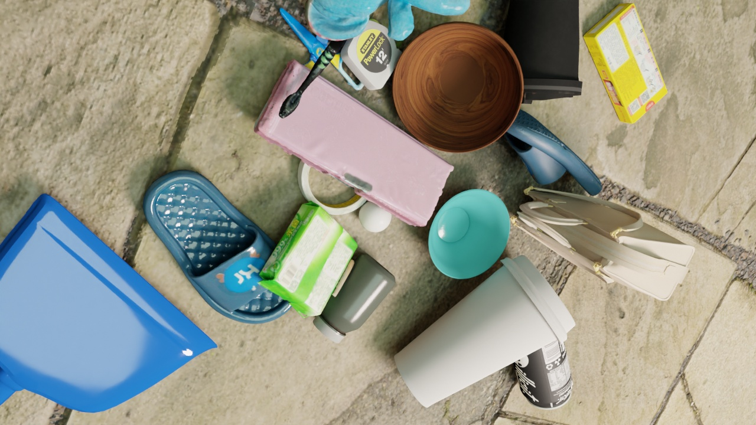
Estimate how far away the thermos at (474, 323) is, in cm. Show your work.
Opposite edges: (408, 388), (551, 286)
Real size across the line of sight ≈ 23.5 cm
Size in pixels = √((551 − 408)² + (388 − 286)²) = 176 px
Focal length ≈ 540 px
Depth = focal length × real size / size in pixels = 540 × 23.5 / 176 = 72.1 cm
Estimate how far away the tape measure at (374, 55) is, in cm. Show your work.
Opposite edges: (346, 41), (385, 84)
Real size across the line of sight ≈ 6.6 cm
Size in pixels = √((385 − 346)² + (84 − 41)²) = 58 px
Depth = focal length × real size / size in pixels = 540 × 6.6 / 58 = 61.4 cm
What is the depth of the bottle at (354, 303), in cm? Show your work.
Opposite edges: (381, 264), (323, 334)
Real size across the line of sight ≈ 11.3 cm
Size in pixels = √((381 − 323)² + (334 − 264)²) = 91 px
Depth = focal length × real size / size in pixels = 540 × 11.3 / 91 = 67.1 cm
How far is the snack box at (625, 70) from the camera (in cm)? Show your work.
Opposite edges: (606, 15), (646, 112)
Real size across the line of sight ≈ 14.8 cm
Size in pixels = √((646 − 606)² + (112 − 15)²) = 105 px
Depth = focal length × real size / size in pixels = 540 × 14.8 / 105 = 76.1 cm
